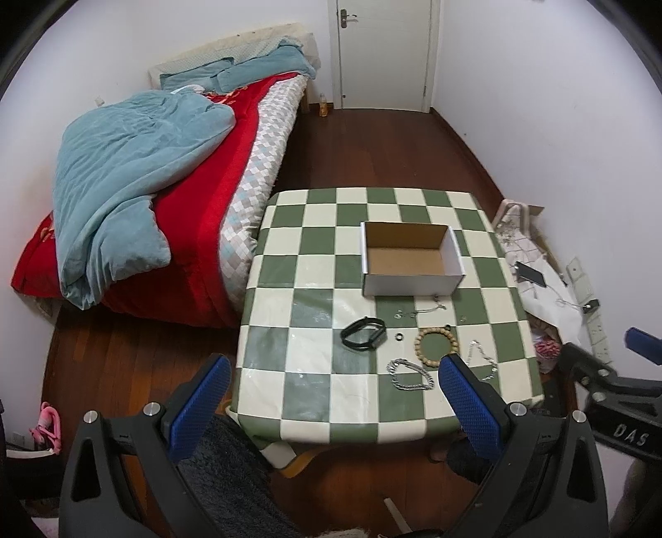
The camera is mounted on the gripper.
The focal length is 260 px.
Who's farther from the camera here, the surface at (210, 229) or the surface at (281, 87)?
Probably the surface at (281, 87).
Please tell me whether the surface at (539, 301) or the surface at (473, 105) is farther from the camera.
The farther one is the surface at (473, 105).
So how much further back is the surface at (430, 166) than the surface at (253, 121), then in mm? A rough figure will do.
Close to 610 millimetres.
